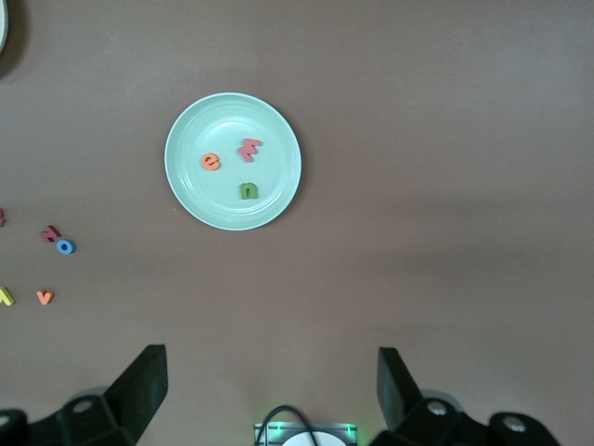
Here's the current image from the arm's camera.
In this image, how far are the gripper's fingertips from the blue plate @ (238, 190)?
about 41.4 centimetres
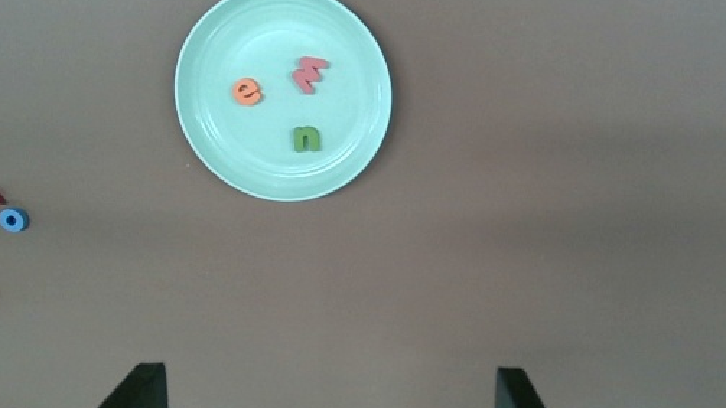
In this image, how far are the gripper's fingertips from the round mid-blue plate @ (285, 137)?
about 39.9 centimetres
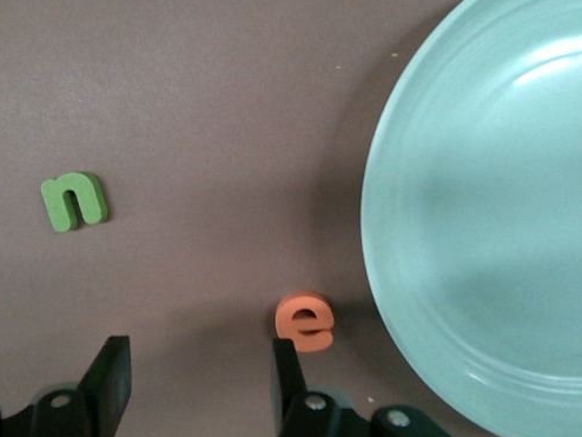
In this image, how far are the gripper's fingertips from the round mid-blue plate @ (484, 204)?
about 13.0 centimetres
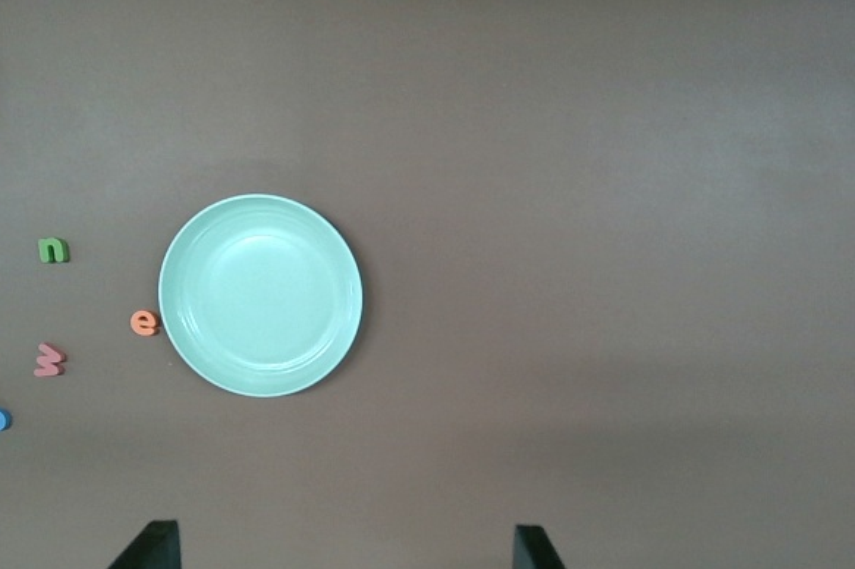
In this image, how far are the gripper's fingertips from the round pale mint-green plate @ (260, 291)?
about 43.8 centimetres
